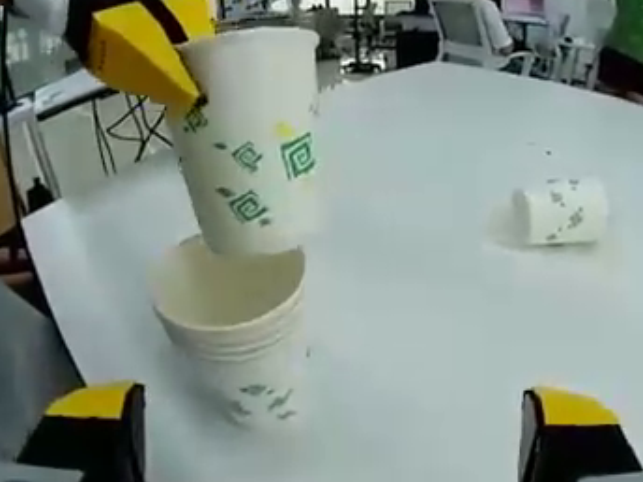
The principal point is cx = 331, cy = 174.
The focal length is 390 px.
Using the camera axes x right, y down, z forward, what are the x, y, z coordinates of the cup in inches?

-1.1, -0.8, 5.3

